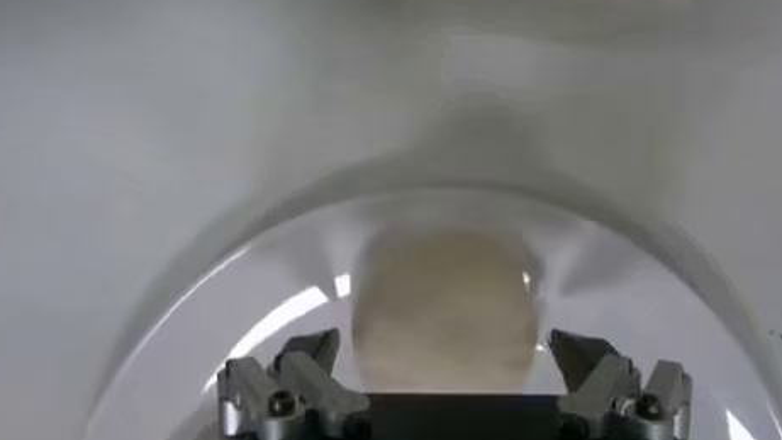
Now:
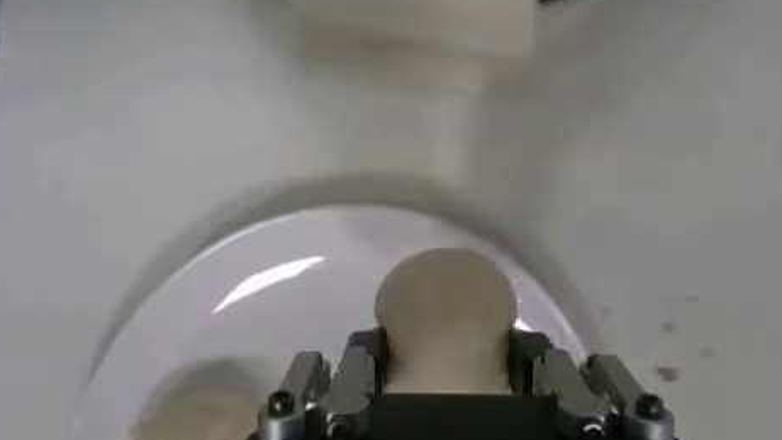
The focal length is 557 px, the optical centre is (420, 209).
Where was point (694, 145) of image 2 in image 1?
out of view
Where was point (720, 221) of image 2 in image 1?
out of view
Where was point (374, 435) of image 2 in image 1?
on the gripper
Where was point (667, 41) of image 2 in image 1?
out of view
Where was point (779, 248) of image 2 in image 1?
out of view
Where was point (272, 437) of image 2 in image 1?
on the gripper
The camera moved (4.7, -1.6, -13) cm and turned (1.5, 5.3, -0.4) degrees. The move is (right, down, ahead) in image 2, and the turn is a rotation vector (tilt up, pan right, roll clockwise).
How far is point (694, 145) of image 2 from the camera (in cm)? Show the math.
Match in image 1: out of view, so can't triangulate
Estimated depth ≈ 42.7 cm
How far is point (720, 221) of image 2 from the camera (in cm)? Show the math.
Match in image 1: out of view, so can't triangulate
Estimated depth ≈ 42.2 cm
